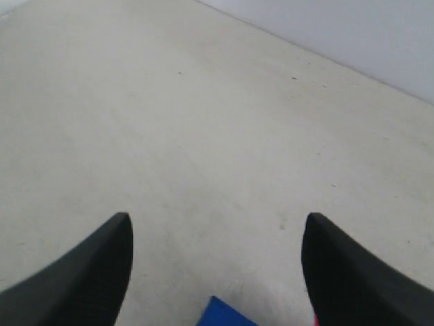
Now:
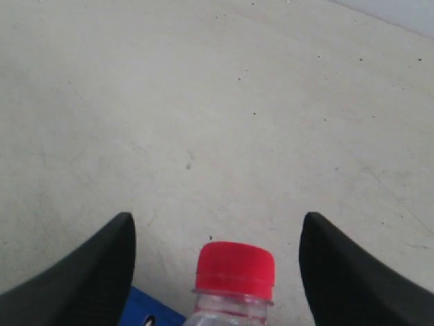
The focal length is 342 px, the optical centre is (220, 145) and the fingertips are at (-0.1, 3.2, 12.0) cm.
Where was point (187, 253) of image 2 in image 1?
[287, 299]
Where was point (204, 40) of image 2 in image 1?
[284, 117]
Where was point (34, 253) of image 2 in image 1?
[168, 287]
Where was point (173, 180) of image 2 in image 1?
[270, 238]
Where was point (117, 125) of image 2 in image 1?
[220, 186]
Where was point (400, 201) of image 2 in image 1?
out of view
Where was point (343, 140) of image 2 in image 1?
[413, 216]
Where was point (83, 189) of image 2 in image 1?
[199, 237]
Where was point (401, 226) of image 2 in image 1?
out of view
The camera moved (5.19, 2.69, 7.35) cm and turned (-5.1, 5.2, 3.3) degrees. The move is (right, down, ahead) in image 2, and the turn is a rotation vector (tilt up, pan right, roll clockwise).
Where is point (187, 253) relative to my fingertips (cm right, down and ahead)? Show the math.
Same point in image 1: (287, 299)
Lens distortion: small
Corrected for the turn = (287, 299) rotated by (5.1, -5.2, -3.3) degrees = (261, 259)
Shift in x = 261 - 187 = 74 px
Pixels from centre = 261 - 220 = 41 px
Depth = (focal length * move right - pixels from centre * move ahead) / shift = (342 * 5.19 - 41 * 7.35) / 74 = (1774.98 - 301.35) / 74 = 1473.63 / 74 = 19.9 cm
Right of the camera = (x - centre x) * depth / focal length = (187 - 220) * 19.9 / 342 = -1.9 cm
Down from the camera = (y - centre y) * depth / focal length = (253 - 145) * 19.9 / 342 = 6.3 cm
From the fingertips = (right, down, depth) - fingertips = (-1.9, 6.3, 19.9) - (-0.1, 3.2, 12.0) = (-1.8, 3.1, 7.9) cm
Between the fingers? no
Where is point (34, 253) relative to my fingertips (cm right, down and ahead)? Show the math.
Same point in image 1: (168, 287)
Lens distortion: small
Corrected for the turn = (168, 287) rotated by (5.1, -5.2, -3.3) degrees = (145, 258)
Shift in x = 145 - 34 = 111 px
Pixels from centre = 145 - 220 = -75 px
Depth = (focal length * move right - pixels from centre * move ahead) / shift = (342 * 5.19 - (-75) * 7.35) / 111 = (1774.98 - (-551.25)) / 111 = 2326.23 / 111 = 21.0 cm
Right of the camera = (x - centre x) * depth / focal length = (34 - 220) * 21.0 / 342 = -11.4 cm
Down from the camera = (y - centre y) * depth / focal length = (253 - 145) * 21.0 / 342 = 6.6 cm
From the fingertips = (right, down, depth) - fingertips = (-11.4, 6.6, 21.0) - (-0.1, 3.2, 12.0) = (-11.3, 3.4, 9.0) cm
Between the fingers? no
